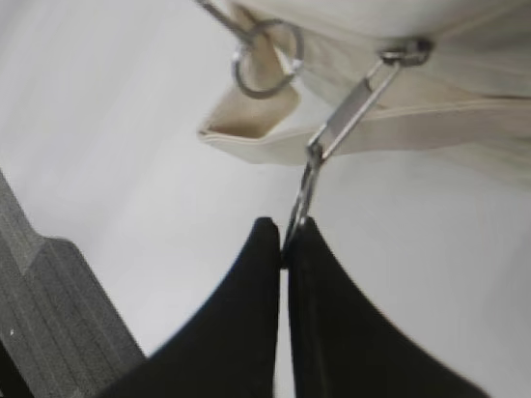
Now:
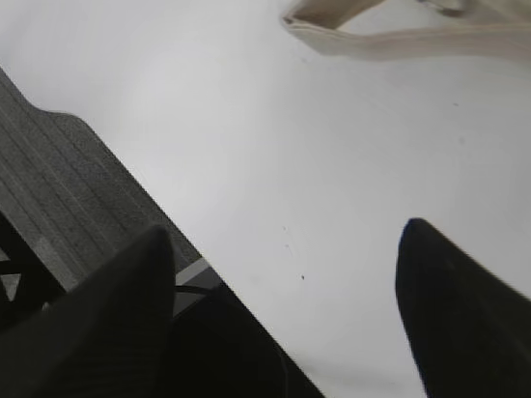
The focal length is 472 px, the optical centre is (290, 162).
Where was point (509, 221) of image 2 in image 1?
[492, 263]
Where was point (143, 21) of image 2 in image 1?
[100, 60]
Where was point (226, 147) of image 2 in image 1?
[170, 187]
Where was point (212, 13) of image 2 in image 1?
[163, 43]
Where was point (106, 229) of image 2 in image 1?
hidden
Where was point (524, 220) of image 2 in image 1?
[512, 261]
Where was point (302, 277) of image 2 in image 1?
hidden
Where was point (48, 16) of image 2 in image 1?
[20, 66]
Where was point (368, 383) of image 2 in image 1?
out of view
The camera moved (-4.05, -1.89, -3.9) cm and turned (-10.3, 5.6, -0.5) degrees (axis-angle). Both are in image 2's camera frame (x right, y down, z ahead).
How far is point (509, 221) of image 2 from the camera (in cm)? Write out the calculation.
Match in image 1: (492, 263)
Lens distortion: small
Corrected for the turn = (492, 263) rotated by (10.3, -5.6, 0.5) degrees = (435, 176)
Parallax in x = 435 - 509 = -74 px
Pixels from centre = 435 - 290 = 145 px
Depth = (focal length × move right - pixels from centre × move ahead) / parallax = (472 × (-4.05) - 145 × (-3.9)) / (-74) = (-1911.6 - (-565.5)) / (-74) = -1346.1 / (-74) = 18.2 cm
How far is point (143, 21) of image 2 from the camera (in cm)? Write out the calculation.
Match in image 1: (100, 60)
Lens distortion: small
Corrected for the turn = (100, 60) rotated by (10.3, -5.6, 0.5) degrees = (32, -43)
Parallax in x = 32 - 143 = -111 px
Pixels from centre = 32 - 290 = -258 px
Depth = (focal length × move right - pixels from centre × move ahead) / parallax = (472 × (-4.05) - (-258) × (-3.9)) / (-111) = (-1911.6 - 1006.2) / (-111) = -2917.8 / (-111) = 26.3 cm
